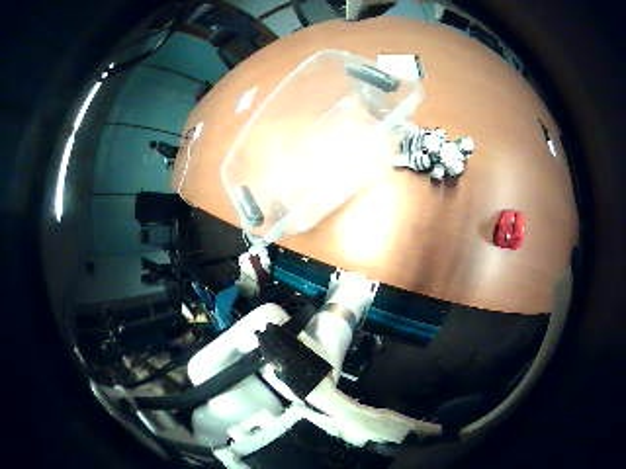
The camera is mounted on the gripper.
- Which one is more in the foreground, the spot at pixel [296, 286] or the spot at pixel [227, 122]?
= spot at pixel [296, 286]
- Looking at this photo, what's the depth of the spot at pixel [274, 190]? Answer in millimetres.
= 514
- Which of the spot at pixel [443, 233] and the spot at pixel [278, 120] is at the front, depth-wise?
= spot at pixel [443, 233]
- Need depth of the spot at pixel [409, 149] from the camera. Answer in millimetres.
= 279
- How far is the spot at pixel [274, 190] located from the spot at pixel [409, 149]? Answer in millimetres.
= 437
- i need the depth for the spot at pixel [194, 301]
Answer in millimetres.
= 769
